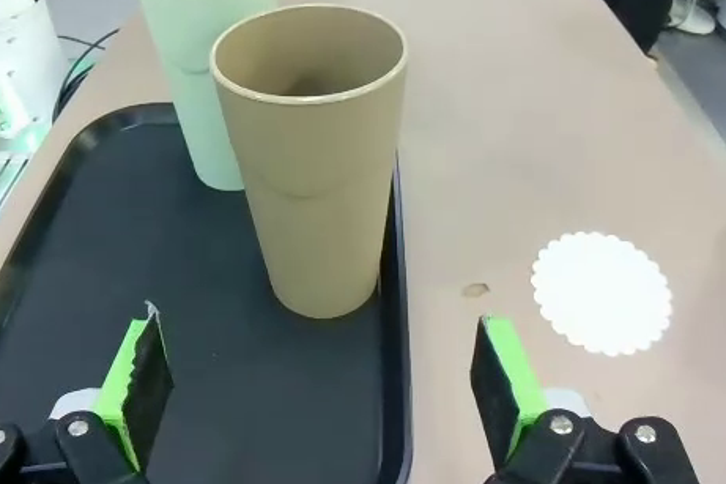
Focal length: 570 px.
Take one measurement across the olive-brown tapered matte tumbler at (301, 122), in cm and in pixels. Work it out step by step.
Real size ≈ 16.1 cm
Edges: (280, 300), (316, 4)
Size in pixels = √((316 − 280)² + (300 − 4)²) = 298 px
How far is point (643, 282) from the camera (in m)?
0.322
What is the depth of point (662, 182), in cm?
39.1
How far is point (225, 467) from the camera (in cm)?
25.0
